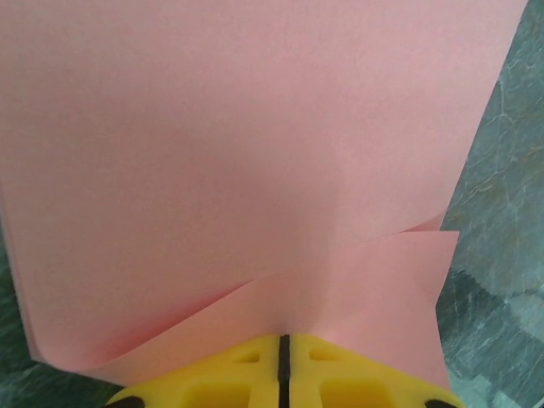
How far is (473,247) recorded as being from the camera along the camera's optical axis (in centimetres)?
13.2

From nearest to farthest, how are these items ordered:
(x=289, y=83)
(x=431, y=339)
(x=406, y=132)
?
1. (x=289, y=83)
2. (x=406, y=132)
3. (x=431, y=339)

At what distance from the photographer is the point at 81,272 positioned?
6.1cm

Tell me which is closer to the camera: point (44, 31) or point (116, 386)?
point (44, 31)

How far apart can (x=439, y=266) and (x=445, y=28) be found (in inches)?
2.67

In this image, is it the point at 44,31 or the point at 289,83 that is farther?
the point at 289,83

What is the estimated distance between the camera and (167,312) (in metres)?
0.074

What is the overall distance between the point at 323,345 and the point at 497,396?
19.6 centimetres

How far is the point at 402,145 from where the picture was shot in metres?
0.090

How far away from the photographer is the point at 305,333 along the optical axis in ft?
0.319

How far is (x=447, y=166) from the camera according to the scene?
0.104 meters

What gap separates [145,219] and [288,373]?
36mm

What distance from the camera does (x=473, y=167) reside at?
111mm

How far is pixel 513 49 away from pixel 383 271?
0.063m

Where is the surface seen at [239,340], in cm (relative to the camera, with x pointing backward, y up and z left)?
(-8.6, -2.8, 0.7)

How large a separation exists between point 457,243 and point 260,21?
3.69 inches

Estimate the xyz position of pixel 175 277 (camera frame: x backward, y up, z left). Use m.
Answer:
(-0.071, -0.013, 0.016)

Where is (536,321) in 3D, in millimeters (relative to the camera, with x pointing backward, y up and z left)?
(-207, -59, -133)

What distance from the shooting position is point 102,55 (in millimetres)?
51

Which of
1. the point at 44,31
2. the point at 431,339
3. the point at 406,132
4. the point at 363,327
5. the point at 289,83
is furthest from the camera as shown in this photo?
the point at 431,339

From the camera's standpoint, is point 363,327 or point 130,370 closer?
point 130,370

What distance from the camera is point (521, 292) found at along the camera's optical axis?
0.177 meters

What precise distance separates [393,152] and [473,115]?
0.028 metres
